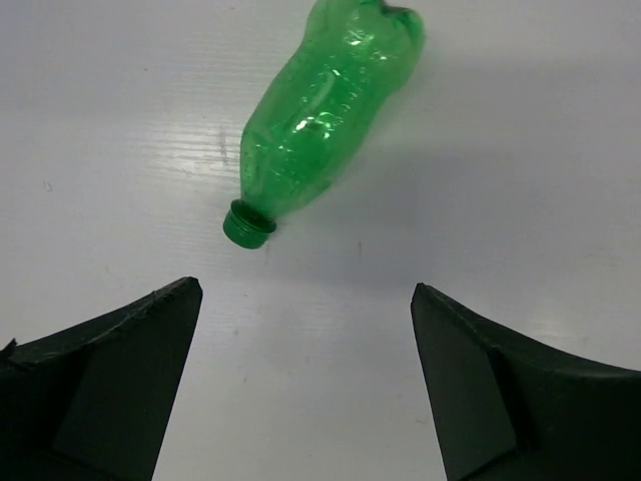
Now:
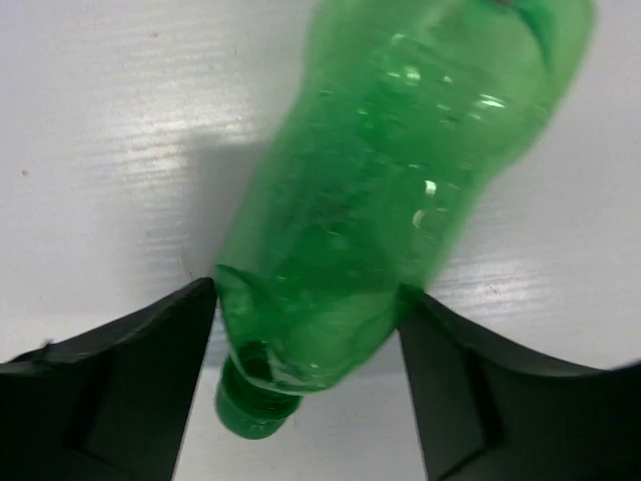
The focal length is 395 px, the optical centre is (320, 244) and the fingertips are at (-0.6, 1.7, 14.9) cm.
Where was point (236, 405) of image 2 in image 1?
[236, 215]
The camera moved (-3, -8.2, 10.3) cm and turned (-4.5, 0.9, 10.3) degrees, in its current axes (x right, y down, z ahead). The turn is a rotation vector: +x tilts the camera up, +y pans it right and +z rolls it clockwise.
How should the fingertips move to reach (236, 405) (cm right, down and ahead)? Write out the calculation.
In image 1: (236, 215)
Lens distortion: small
With the camera's turn undone = (236, 215) rotated by (4.5, -0.9, -10.3) degrees = (222, 200)
Shift in y = 200 − 405 = -205 px
Pixels from centre = 200 − 244 = -44 px
Depth = (focal length × move down − pixels from centre × move ahead) ÷ shift = (395 × (-8.2) − (-44) × 10.3) ÷ (-205) = (-3239 − (-453.2)) ÷ (-205) = -2785.8 ÷ (-205) = 13.6 cm
Right of the camera = (x − centre x) × depth ÷ focal length = (236 − 320) × 13.6 ÷ 395 = -2.9 cm
Down from the camera = (y − centre y) × depth ÷ focal length = (405 − 244) × 13.6 ÷ 395 = 5.5 cm
From the fingertips = (right, down, depth) − fingertips = (-2.9, 5.5, 13.6) − (-0.6, 1.7, 14.9) = (-2.3, 3.8, -1.3) cm
If I closed now, would that point be between the fingertips? maybe
